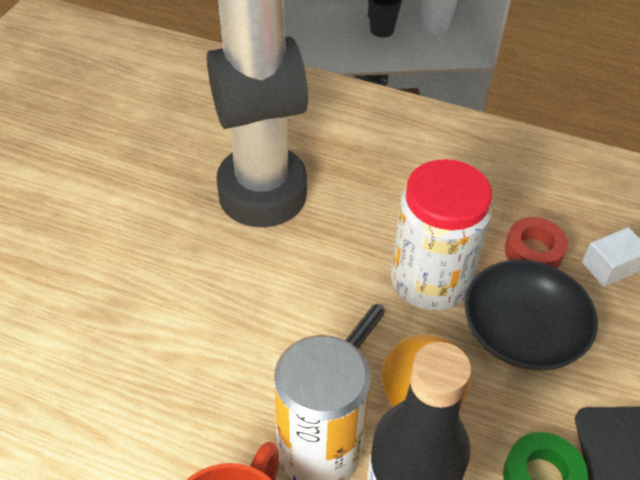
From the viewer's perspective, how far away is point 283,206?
2.521ft

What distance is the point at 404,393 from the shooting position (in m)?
0.619

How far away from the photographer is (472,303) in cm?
71.3

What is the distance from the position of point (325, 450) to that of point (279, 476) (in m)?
0.081

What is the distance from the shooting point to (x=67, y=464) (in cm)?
62.9

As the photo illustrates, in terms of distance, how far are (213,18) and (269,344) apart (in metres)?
2.071

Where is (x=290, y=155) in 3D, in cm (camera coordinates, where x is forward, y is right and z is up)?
(80.3, -2.9, 8.4)

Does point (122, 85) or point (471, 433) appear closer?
point (471, 433)

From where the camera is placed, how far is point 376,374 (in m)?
0.685

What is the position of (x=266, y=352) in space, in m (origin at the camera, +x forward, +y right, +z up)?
(0.697, -0.046, -0.097)

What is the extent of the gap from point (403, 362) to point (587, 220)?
292 mm

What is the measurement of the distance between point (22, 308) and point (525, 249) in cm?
46.2

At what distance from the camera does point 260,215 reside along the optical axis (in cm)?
76.9

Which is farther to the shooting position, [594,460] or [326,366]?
[594,460]

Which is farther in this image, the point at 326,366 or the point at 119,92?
the point at 119,92

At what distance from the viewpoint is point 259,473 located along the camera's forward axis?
0.523 meters

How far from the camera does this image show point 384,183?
0.829 m
